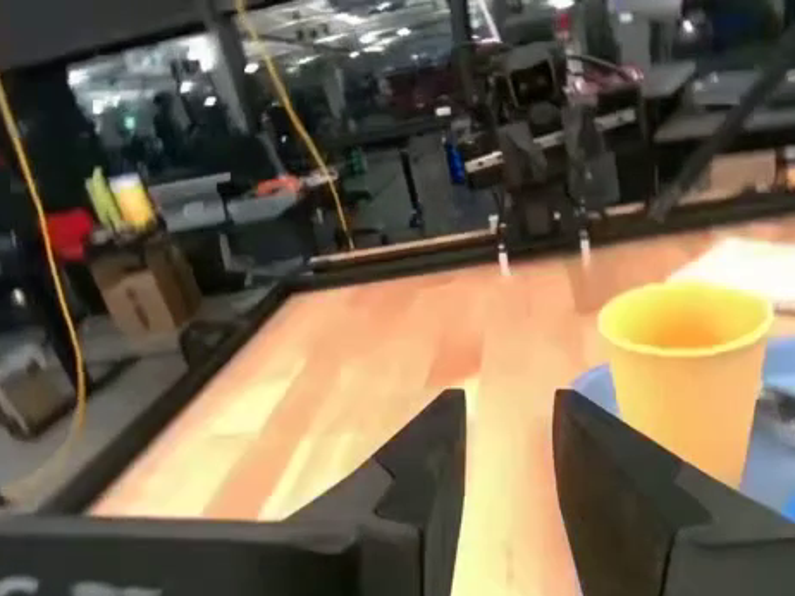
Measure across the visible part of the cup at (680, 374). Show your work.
Real span ≈ 7.7 cm
Opposite edges: (608, 358), (759, 392)
Span in pixels = √((759 − 608)² + (392 − 358)²) = 155 px
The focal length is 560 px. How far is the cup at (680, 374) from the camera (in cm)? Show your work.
Distance = focal length × real span / span in pixels = 560 × 7.7 / 155 = 27.8 cm
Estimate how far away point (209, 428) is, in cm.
52.6
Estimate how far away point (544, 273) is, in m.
0.752
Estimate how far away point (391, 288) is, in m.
0.809
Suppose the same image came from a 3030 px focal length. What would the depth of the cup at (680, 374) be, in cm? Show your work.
Distance = focal length × real span / span in pixels = 3030 × 7.7 / 155 = 150.5 cm
